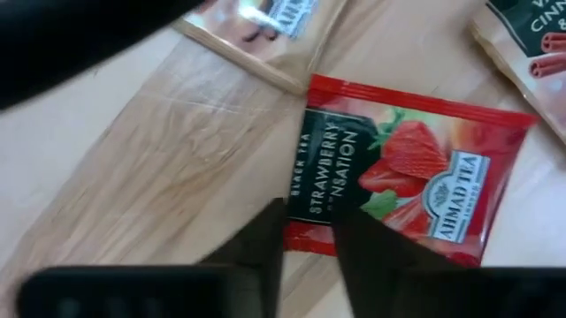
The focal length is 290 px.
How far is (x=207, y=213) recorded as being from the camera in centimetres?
9.7

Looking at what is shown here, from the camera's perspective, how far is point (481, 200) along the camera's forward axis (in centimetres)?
9.3

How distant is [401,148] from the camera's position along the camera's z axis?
9.2 cm

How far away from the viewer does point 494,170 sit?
0.093m

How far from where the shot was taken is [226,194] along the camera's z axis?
0.097 meters

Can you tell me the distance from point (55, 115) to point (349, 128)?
0.095 metres

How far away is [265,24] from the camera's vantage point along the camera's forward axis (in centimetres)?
8.6

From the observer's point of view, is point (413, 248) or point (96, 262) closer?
point (413, 248)

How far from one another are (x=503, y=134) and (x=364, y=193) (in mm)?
49

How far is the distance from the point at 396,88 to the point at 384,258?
0.055 metres

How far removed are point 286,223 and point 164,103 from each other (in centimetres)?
5.6

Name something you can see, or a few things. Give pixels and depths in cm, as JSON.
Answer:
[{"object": "red sachet", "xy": [389, 180], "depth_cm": 9.3}]

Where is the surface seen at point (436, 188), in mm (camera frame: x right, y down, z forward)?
(50, 9, 94)

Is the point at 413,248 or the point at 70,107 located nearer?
the point at 413,248

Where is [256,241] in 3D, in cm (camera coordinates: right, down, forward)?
(-0.7, 2.0, 7.0)

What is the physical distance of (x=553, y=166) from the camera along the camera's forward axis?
96mm

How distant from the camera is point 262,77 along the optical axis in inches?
3.54
